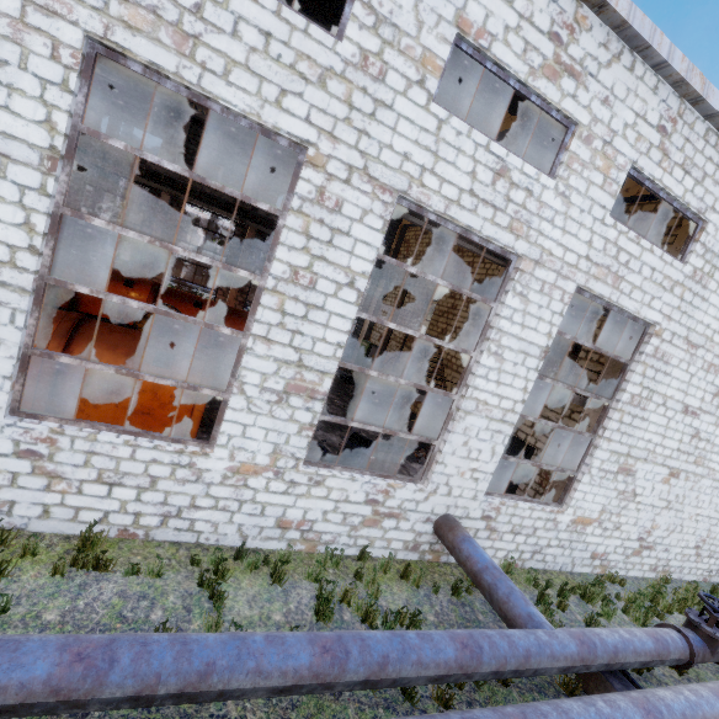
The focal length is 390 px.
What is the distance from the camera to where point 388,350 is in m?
23.4

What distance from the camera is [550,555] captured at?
34.6 ft

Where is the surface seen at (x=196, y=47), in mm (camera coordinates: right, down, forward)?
(-2132, -4065, 5228)

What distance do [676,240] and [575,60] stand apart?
567 centimetres

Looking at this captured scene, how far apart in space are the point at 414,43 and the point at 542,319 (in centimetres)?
544

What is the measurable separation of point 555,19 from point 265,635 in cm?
1007

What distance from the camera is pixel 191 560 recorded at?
6437 millimetres

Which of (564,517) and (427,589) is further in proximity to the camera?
(564,517)

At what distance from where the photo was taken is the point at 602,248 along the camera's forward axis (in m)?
8.39

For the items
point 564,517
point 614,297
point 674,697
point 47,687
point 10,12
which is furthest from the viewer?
point 564,517

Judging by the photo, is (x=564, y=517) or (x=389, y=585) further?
(x=564, y=517)

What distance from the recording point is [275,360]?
6628 mm

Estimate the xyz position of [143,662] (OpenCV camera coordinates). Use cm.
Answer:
(-201, 282, 357)

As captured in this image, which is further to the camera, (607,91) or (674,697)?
(607,91)

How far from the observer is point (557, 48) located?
692 centimetres

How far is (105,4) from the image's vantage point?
4829 mm

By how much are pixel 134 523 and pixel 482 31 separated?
9820mm

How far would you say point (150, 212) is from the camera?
2104cm

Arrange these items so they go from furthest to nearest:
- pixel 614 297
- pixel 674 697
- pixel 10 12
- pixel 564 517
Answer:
pixel 564 517 > pixel 614 297 > pixel 674 697 > pixel 10 12

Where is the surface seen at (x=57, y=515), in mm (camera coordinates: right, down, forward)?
(-4751, 2452, 6078)

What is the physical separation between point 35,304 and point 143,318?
32.4 ft

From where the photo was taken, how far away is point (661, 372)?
10.1 meters

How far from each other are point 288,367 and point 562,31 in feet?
24.2
